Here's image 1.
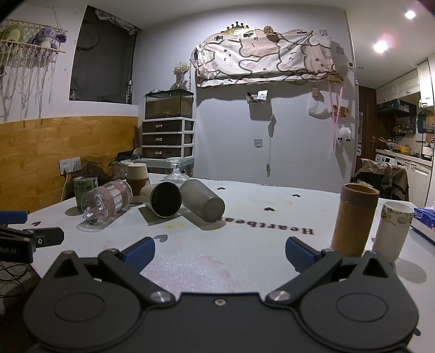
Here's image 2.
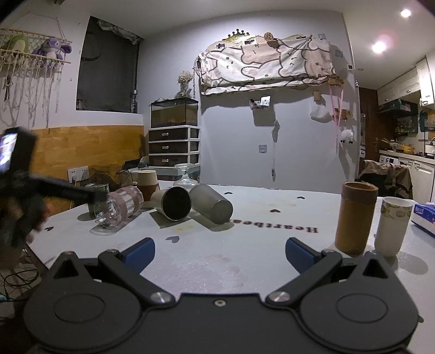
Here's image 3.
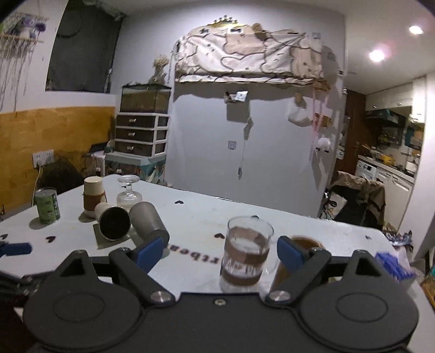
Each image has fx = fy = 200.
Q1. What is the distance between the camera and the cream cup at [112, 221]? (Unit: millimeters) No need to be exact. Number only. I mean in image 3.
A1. 415

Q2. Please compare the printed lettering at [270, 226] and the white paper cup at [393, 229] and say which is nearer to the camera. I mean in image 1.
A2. white paper cup

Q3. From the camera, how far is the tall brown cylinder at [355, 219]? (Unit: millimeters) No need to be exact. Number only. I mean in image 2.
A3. 286

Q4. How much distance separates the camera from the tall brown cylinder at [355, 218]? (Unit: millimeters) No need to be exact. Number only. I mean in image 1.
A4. 268

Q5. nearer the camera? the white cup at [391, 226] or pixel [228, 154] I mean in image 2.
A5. white cup at [391, 226]

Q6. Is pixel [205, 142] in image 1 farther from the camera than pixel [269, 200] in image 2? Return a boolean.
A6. True

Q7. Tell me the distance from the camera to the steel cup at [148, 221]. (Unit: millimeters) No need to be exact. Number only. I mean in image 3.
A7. 406

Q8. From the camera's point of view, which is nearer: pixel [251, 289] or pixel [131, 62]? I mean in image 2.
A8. pixel [251, 289]

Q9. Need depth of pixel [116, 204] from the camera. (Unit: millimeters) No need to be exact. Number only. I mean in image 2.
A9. 410

